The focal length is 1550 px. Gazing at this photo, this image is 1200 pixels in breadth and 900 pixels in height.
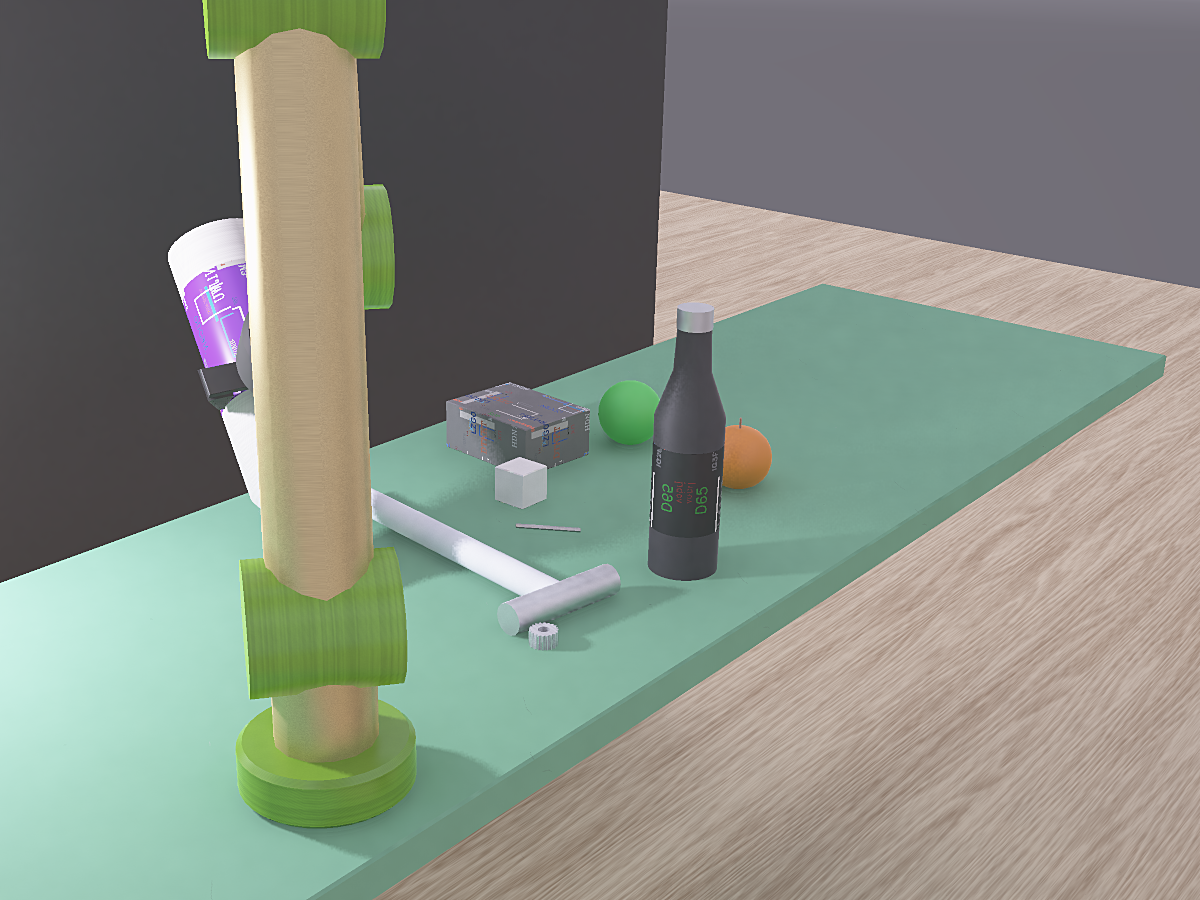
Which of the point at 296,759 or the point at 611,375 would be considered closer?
the point at 296,759

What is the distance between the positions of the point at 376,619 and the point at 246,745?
5.26 inches

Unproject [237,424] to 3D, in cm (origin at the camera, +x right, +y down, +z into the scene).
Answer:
(-29.8, -2.1, 127.4)

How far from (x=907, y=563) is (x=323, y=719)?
94.51 inches

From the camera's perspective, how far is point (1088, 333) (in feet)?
15.923

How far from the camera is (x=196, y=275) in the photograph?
1307mm

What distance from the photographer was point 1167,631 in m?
2.964

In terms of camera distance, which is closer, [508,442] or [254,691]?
[254,691]

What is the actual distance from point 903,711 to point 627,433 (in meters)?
1.274

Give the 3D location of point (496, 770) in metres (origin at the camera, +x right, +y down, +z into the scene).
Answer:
(-0.069, 0.213, 1.031)

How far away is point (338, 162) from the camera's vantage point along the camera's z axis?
874mm

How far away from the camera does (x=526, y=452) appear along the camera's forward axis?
1.507 metres

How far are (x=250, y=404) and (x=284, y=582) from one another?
36.7 centimetres

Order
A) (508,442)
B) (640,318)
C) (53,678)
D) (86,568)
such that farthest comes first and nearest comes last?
(640,318) > (508,442) > (86,568) > (53,678)

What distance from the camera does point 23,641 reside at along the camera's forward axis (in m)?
1.178

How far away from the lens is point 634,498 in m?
1.474

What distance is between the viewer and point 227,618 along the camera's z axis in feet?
4.011

